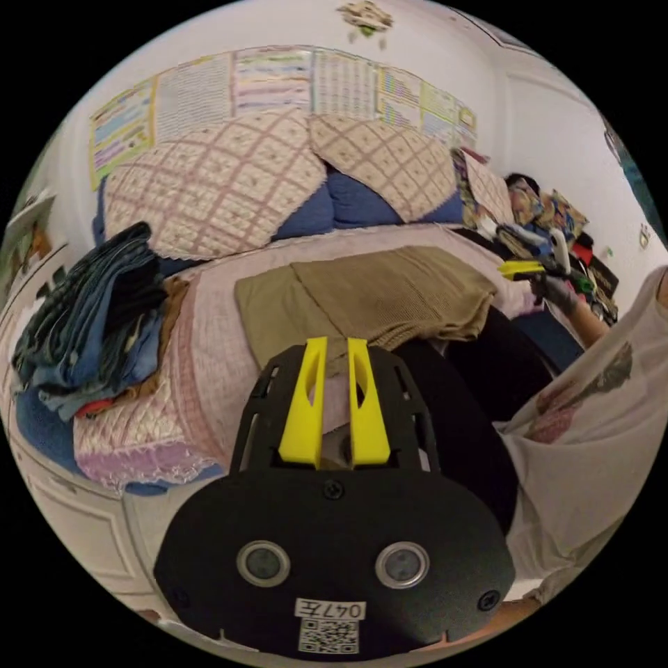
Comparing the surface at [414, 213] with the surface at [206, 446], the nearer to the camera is the surface at [206, 446].
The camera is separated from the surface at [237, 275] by 1.02 metres.
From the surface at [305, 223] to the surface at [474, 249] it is 1.53 metres.
